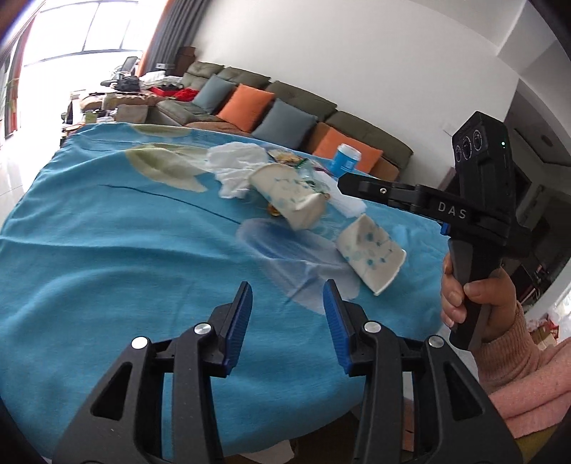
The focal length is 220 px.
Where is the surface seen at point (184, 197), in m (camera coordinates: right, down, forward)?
(-0.112, -0.033, 0.214)

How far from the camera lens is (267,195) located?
219mm

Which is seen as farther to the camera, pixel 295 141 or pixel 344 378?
pixel 295 141

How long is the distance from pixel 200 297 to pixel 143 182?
154 mm

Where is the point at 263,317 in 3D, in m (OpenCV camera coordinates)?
(-0.019, 0.064, 0.149)

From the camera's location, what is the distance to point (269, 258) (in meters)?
0.190

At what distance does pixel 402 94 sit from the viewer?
1.306m

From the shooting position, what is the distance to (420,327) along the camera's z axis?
205 mm

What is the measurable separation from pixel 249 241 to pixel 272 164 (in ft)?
0.310

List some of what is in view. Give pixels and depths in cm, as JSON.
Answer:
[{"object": "blue-clothed counter", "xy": [107, 250], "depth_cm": 12.3}]

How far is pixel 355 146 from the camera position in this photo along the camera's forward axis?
130.4 centimetres

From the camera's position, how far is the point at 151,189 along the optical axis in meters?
0.199

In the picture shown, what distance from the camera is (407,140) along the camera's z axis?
1.410m

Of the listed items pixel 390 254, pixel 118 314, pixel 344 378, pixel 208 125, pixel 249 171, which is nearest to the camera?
pixel 118 314

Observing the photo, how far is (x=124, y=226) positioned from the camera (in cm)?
14.9

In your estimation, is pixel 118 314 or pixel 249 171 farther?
pixel 249 171

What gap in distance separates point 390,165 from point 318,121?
633 mm

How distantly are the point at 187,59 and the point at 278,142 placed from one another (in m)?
2.417
